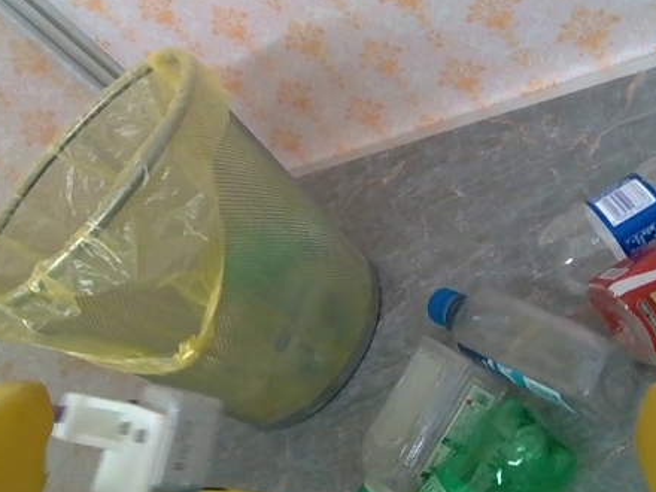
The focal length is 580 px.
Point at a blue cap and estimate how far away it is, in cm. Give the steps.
Pixel: (446, 300)
Opposite edges: (435, 321), (452, 289)
Span in pixels = sqrt((452 - 435)^2 + (321 - 289)^2) = 36 px
Physical span ≈ 2.9 cm
Distance = focal length * physical span / span in pixels = 580 * 2.9 / 36 = 46.7 cm
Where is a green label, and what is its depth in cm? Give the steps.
Pixel: (479, 398)
Opposite edges: (425, 479), (485, 390)
Span in pixels = sqrt((485 - 425)^2 + (479 - 390)^2) = 107 px
Physical span ≈ 7.1 cm
Distance = focal length * physical span / span in pixels = 580 * 7.1 / 107 = 38.5 cm
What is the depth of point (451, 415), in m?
0.39
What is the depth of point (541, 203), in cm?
52.6
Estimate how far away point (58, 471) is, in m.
0.67
